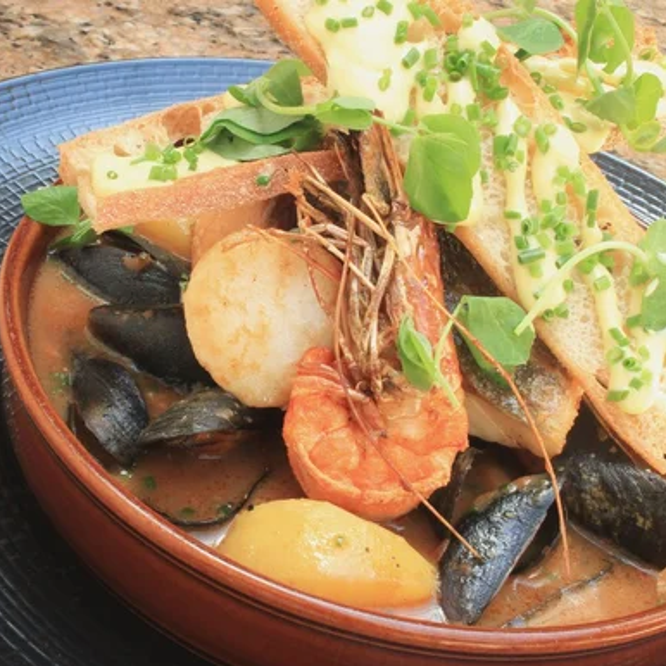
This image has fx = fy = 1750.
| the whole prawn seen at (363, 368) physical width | 3.6 centimetres |
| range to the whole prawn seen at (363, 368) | 42.9 centimetres |
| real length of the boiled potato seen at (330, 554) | 4.9 centimetres |
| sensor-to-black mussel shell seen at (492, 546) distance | 42.1 centimetres |
